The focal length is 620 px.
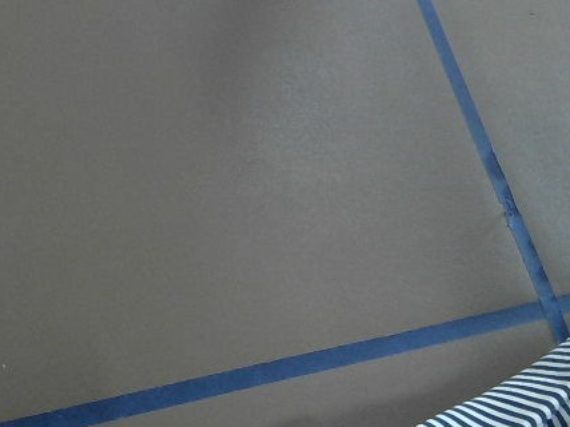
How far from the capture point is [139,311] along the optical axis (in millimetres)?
290

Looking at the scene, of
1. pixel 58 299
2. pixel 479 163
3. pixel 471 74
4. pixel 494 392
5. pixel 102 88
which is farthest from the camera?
pixel 471 74

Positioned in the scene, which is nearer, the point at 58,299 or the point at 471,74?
the point at 58,299

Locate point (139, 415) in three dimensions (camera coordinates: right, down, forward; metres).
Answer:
(-0.065, 0.091, 0.272)

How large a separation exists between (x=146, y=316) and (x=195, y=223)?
5.4 cm

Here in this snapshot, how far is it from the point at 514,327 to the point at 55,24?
0.30m

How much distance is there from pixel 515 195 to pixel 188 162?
18.7 centimetres

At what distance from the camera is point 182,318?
0.29m

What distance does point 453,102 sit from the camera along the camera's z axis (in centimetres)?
38.1

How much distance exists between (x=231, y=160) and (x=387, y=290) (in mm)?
106

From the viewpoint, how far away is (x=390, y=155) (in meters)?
0.36

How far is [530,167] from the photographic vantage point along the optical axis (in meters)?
0.38

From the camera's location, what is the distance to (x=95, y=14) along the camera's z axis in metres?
0.35

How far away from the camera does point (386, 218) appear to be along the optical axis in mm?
340

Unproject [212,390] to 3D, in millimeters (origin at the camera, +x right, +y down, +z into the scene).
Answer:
(-33, 82, 284)

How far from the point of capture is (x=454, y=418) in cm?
29.2

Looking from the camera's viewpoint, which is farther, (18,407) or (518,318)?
(518,318)

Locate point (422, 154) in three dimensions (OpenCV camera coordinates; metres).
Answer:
(0.078, -0.034, 0.362)

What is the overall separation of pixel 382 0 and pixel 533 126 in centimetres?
12.0

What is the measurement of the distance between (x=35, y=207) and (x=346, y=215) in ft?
0.52

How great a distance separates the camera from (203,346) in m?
0.29

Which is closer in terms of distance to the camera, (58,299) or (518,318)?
(58,299)

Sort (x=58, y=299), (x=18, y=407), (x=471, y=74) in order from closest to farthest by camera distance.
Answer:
(x=18, y=407) → (x=58, y=299) → (x=471, y=74)
